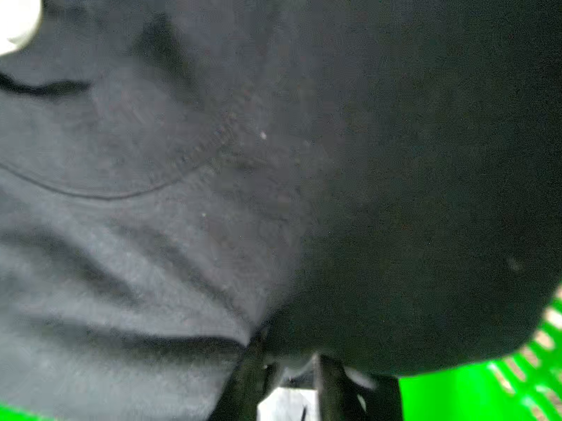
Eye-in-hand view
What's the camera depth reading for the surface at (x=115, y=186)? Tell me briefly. Looks like 81mm.
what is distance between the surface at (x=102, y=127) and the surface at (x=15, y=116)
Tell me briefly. About 28mm.
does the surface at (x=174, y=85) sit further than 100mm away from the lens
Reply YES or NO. NO
